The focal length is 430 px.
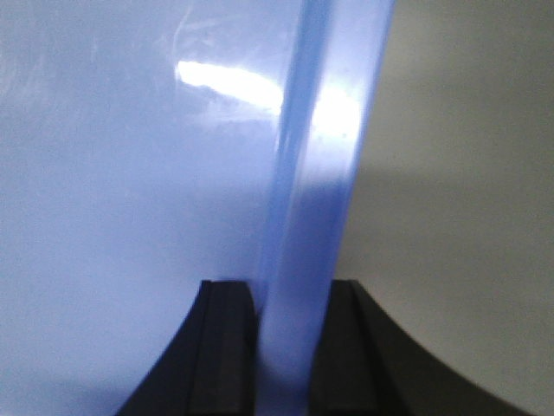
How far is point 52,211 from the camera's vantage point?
5.54 inches

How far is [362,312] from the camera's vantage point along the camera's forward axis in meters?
0.091

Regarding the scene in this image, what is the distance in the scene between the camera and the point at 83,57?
132 millimetres

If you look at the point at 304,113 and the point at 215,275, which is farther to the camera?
the point at 215,275

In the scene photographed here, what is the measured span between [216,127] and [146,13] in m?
0.040

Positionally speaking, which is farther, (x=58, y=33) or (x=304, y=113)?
(x=58, y=33)

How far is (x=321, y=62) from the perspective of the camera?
9.1 cm

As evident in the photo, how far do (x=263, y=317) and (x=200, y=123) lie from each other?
0.067 metres

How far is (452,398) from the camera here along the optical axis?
63 millimetres

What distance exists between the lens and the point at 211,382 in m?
0.073

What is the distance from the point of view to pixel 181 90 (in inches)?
5.21

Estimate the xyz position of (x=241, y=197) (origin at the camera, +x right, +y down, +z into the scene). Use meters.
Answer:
(-0.011, 0.001, 0.138)

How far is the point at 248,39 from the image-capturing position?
0.128m

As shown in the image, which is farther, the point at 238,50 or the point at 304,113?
the point at 238,50

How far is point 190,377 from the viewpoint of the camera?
0.242ft

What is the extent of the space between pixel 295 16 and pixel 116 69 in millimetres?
57

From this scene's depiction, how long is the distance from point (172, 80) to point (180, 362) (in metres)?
0.086

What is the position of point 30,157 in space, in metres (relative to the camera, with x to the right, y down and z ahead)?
(-0.078, -0.012, 0.138)

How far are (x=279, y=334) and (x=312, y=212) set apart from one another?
0.089 feet

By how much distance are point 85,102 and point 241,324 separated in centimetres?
8.8

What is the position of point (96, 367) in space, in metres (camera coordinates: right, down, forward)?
(-0.062, 0.060, 0.150)
